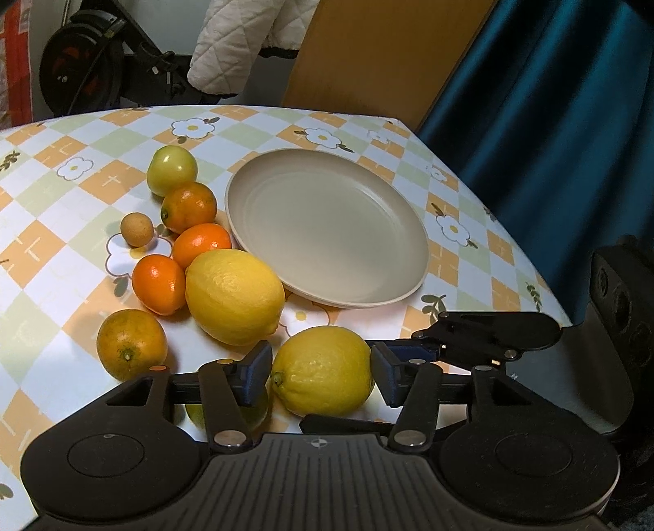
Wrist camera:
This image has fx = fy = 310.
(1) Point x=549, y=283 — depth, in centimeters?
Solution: 46.9 cm.
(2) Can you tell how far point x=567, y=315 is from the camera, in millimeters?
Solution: 411 mm.
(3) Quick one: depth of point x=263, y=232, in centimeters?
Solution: 25.2 cm.
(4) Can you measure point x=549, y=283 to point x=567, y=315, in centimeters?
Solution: 8.2 cm.
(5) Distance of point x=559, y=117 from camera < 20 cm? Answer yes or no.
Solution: No.
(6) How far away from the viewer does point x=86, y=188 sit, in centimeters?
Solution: 21.7 cm.
